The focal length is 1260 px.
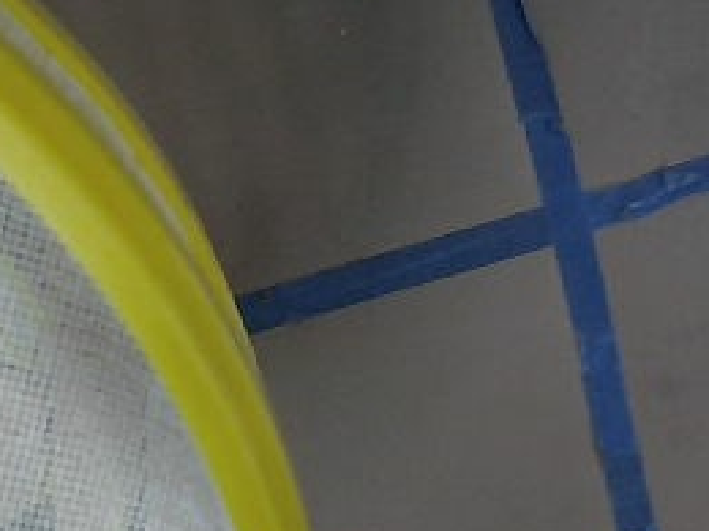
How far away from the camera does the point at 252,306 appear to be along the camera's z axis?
297 millimetres

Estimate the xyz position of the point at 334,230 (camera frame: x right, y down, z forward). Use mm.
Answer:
(-5, -8, 297)

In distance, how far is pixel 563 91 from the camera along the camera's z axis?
11.84 inches

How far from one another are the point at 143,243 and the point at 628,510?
23.3 centimetres

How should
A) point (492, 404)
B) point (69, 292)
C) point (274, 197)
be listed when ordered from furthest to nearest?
point (492, 404) > point (274, 197) > point (69, 292)

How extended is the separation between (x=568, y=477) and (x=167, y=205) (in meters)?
0.209

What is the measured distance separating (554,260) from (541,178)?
0.066 ft

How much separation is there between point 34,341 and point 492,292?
0.561ft

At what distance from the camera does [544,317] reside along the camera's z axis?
0.312 meters

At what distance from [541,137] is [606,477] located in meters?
0.087

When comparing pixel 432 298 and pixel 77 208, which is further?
pixel 432 298

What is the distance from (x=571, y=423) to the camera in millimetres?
319

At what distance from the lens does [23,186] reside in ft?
0.384

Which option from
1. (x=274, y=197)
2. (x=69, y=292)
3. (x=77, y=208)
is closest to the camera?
(x=77, y=208)

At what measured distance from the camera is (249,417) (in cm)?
12.9

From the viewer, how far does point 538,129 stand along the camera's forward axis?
11.87 inches

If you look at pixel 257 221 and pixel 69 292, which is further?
pixel 257 221

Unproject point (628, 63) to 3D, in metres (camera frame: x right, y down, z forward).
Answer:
(0.064, -0.047, 0.302)

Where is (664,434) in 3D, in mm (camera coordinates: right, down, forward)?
(76, 41, 325)

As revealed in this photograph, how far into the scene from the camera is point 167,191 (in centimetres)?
14.0

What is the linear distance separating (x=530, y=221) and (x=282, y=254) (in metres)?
0.060

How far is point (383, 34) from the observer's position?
0.289 meters

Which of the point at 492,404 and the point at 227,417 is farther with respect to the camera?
the point at 492,404
